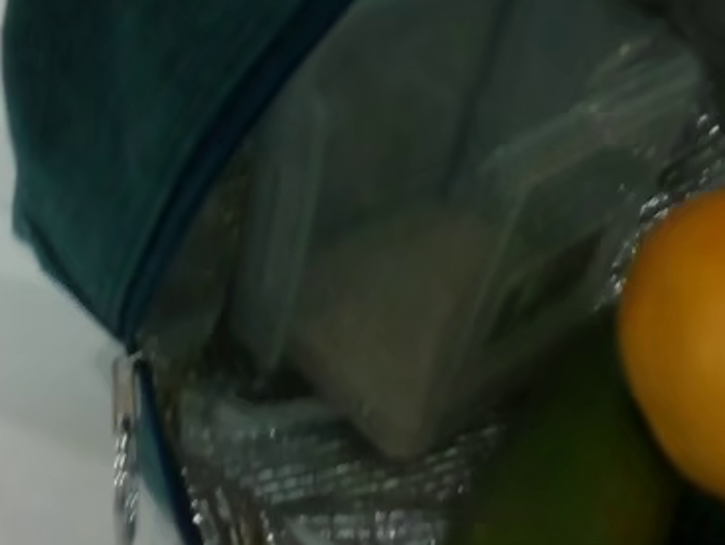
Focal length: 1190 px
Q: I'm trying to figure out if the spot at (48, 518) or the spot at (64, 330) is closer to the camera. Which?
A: the spot at (48, 518)
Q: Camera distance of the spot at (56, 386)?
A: about 373 millimetres
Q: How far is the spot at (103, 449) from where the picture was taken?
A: about 348 millimetres
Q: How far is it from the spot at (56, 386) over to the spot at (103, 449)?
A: about 35 millimetres
